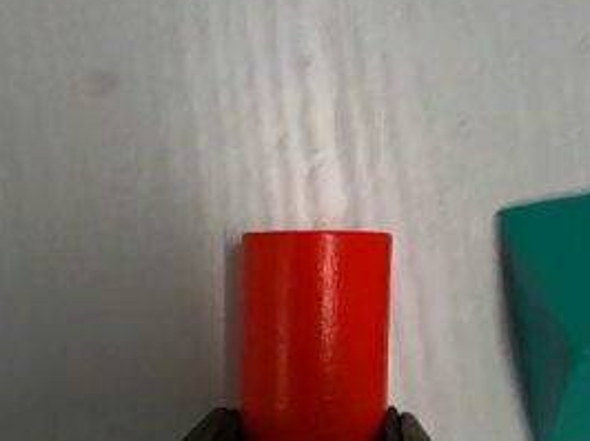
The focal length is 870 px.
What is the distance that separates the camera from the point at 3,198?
14.7 cm

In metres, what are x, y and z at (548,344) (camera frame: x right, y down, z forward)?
(0.043, 0.021, 0.142)

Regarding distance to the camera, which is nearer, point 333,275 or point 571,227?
point 333,275

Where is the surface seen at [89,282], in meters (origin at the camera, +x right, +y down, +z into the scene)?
(-0.034, 0.011, 0.148)

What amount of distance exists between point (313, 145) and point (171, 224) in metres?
0.028

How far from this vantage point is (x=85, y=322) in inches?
5.81

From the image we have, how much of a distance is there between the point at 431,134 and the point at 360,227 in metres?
0.021

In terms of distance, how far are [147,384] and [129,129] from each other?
0.043m

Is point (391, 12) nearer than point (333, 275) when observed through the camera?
No

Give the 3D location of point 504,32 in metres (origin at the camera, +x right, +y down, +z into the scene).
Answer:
(0.038, -0.033, 0.159)

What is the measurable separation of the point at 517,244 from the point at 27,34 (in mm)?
89

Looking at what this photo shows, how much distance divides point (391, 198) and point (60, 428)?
0.069m

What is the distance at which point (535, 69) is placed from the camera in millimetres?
160

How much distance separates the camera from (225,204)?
151 mm

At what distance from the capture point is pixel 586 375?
137 millimetres

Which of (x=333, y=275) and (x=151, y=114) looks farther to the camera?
(x=151, y=114)

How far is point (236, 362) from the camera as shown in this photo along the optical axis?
0.493 ft

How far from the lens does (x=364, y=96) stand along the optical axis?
0.510 feet

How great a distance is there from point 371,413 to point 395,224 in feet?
0.123

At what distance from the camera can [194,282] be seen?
15.0 cm

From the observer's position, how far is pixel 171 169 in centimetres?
15.1
